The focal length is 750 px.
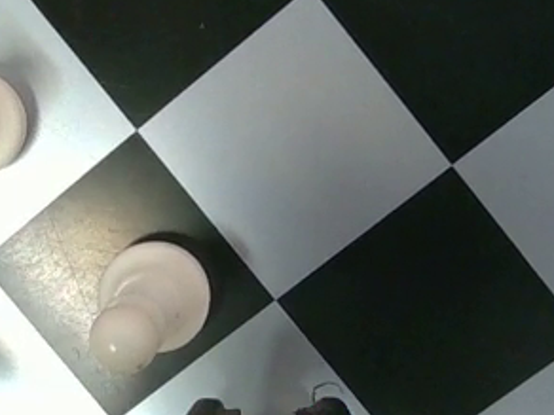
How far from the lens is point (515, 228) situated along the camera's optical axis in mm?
104

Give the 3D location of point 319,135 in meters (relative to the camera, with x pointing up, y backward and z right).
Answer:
(0.010, -0.104, 0.006)

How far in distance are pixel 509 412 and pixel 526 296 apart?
17 millimetres

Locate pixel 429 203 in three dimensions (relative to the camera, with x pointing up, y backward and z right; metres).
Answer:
(0.001, -0.104, 0.021)

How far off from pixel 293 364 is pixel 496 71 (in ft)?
0.17

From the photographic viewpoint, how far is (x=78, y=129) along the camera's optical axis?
0.11 m

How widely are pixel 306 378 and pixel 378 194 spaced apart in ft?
0.10

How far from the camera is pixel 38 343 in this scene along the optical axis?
0.367 ft

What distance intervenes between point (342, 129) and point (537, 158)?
0.089ft

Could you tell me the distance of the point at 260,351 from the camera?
0.11m

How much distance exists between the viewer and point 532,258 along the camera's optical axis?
0.10 metres

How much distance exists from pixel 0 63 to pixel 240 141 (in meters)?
0.04

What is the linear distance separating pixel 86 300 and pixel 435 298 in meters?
0.05

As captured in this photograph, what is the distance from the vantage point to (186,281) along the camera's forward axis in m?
0.10

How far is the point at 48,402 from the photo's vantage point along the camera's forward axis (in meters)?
0.11

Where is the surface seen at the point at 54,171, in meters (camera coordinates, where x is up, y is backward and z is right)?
(0.005, -0.107, -0.032)

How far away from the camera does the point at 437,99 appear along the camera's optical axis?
102mm

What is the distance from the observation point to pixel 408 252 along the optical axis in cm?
10.6
